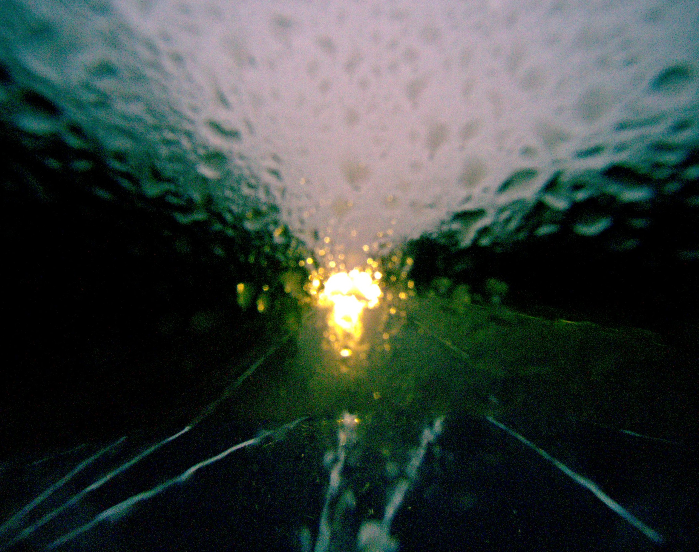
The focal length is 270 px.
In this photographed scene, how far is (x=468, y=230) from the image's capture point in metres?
28.4

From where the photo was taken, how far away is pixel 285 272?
1737cm

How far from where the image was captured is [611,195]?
12.5 m

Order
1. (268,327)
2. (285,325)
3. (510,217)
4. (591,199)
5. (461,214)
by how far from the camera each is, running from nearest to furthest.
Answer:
(268,327)
(285,325)
(591,199)
(510,217)
(461,214)

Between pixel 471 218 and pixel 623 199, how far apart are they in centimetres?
1853

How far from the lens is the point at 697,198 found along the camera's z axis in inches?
366

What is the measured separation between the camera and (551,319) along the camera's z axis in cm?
916

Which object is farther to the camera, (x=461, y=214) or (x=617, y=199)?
(x=461, y=214)

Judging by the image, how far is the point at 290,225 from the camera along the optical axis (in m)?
75.2

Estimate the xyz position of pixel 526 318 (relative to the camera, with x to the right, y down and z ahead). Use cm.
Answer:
(626, 153, 964)

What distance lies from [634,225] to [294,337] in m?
14.6

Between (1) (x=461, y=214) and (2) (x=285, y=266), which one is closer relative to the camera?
(2) (x=285, y=266)

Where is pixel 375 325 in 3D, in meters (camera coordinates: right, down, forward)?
(0.86, 1.71, 9.37)

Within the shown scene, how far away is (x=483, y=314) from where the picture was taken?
11.2 meters

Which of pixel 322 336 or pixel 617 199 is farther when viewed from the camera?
pixel 617 199

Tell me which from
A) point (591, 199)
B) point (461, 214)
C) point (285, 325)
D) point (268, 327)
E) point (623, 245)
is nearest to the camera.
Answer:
point (268, 327)

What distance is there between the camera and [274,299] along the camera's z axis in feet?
83.1

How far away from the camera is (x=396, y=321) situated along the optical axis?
33.4 ft

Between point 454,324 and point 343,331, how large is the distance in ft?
13.0

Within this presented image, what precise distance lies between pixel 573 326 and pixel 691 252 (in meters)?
7.38

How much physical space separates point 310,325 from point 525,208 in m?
17.6

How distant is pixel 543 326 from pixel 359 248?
8.09 m

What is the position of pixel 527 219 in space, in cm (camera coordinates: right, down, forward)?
(1076, -340, 1649)
